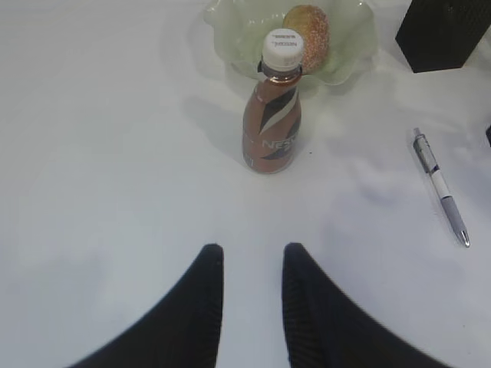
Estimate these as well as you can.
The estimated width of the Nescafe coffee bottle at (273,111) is 4.6cm.
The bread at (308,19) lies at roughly 46.8cm from the camera.
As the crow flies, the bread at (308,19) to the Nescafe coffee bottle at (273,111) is 19.3cm.
